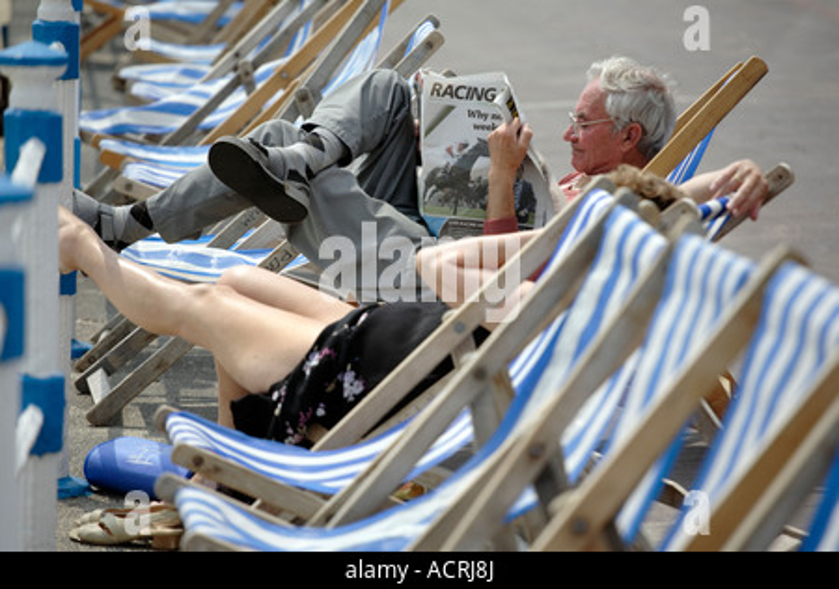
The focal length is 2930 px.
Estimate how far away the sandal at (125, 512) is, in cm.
657.8
